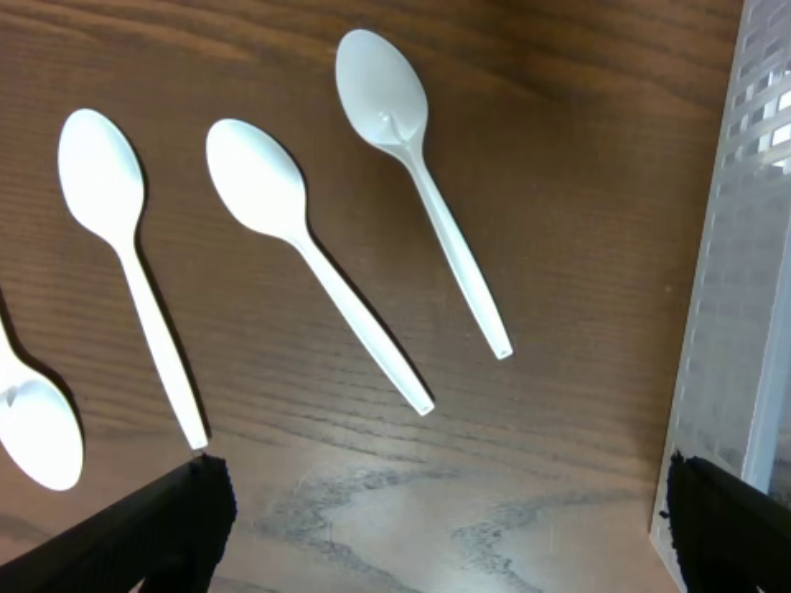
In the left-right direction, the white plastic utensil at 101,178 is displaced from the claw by 16 cm to the left.
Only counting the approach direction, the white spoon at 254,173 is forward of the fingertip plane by 18 cm.
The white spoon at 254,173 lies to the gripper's left.
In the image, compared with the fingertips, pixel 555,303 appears higher.
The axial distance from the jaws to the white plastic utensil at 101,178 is 18 cm.
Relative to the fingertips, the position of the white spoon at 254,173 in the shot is higher.
